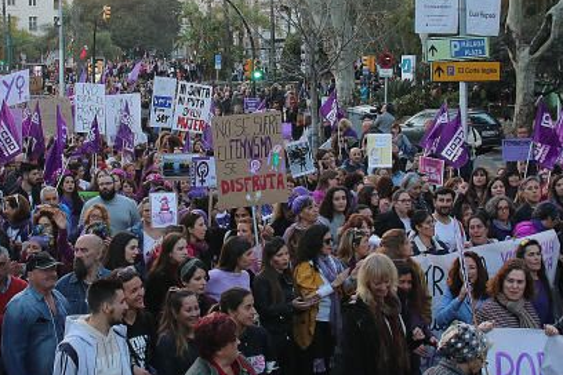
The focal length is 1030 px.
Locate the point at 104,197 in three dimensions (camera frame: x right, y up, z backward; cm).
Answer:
(-177, -10, -1021)

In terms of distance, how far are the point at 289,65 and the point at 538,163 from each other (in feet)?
93.9

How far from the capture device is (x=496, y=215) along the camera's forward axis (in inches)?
417

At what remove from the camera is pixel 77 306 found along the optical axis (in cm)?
653

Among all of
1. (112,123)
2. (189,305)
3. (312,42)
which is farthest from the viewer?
(312,42)

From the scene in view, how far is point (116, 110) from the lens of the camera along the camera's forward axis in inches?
681

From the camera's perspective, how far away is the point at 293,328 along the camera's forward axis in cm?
741

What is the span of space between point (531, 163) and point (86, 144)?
734 centimetres

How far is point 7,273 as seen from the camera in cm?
671

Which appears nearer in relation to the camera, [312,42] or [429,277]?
[429,277]

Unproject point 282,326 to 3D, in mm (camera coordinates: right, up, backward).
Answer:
(2, -972, -7364)

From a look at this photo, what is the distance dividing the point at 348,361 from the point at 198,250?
2583 mm

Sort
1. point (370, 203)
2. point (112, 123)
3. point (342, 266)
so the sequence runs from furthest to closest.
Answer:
point (112, 123)
point (370, 203)
point (342, 266)

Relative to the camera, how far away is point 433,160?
12.5 meters

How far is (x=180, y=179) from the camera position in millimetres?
14270

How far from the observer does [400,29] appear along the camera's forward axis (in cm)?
4694

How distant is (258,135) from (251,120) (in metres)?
0.16

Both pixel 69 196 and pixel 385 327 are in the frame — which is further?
pixel 69 196

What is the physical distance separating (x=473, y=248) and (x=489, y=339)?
1834 millimetres

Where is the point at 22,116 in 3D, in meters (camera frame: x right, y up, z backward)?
(-4.21, 1.15, -16.54)

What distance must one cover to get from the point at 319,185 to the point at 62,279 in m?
5.63

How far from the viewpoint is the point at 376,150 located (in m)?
14.5

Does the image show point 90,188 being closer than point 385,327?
No
